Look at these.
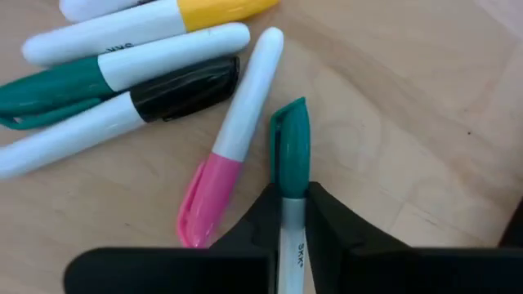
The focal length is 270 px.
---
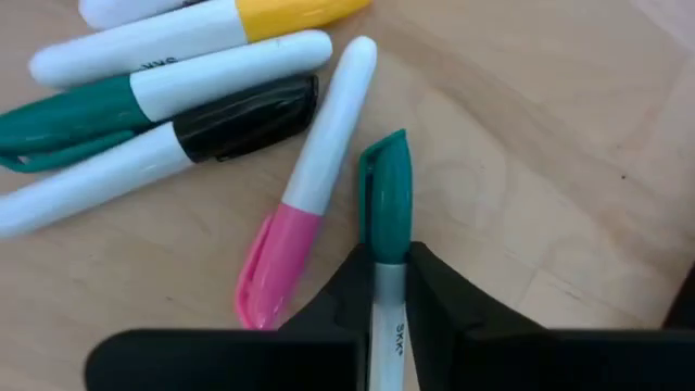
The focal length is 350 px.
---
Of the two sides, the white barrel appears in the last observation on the left.
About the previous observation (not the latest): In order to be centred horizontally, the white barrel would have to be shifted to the right.
